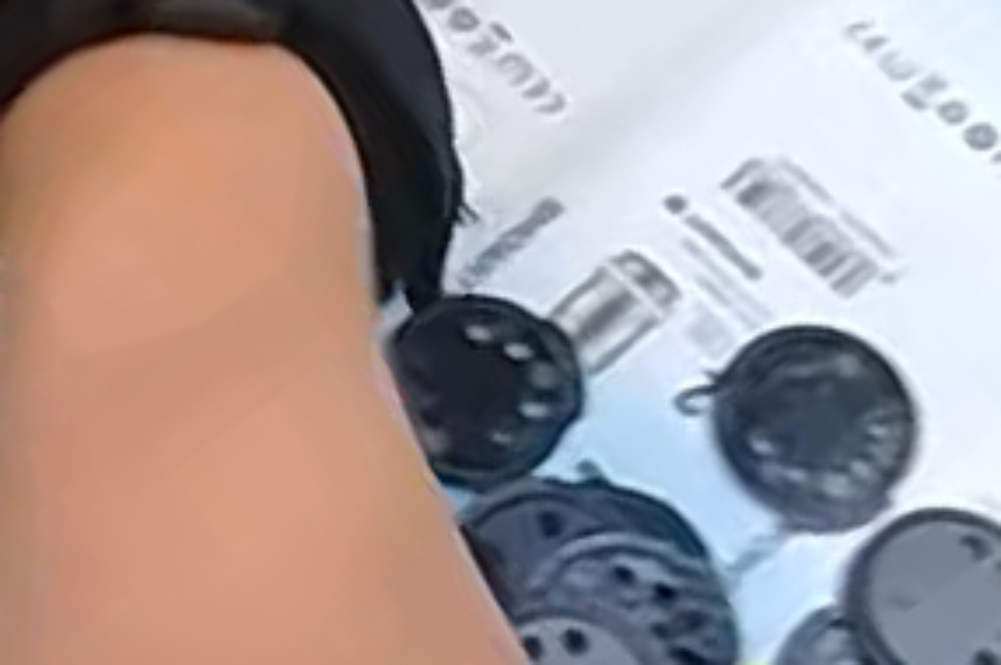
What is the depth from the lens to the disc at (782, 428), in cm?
30.0
